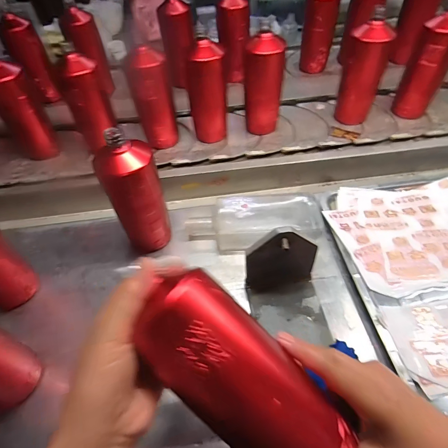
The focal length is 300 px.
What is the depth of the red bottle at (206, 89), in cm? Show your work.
Edge pixels: (204, 35), (209, 143)
True size ≈ 21.6 cm
Size in the image = √((209 - 204)² + (143 - 35)²) = 108 px
Depth = focal length × true size / size in the image = 300 × 21.6 / 108 = 60.0 cm
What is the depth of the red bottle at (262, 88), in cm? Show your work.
Edge pixels: (265, 29), (261, 135)
True size ≈ 21.2 cm
Size in the image = √((265 - 261)² + (135 - 29)²) = 106 px
Depth = focal length × true size / size in the image = 300 × 21.2 / 106 = 60.0 cm
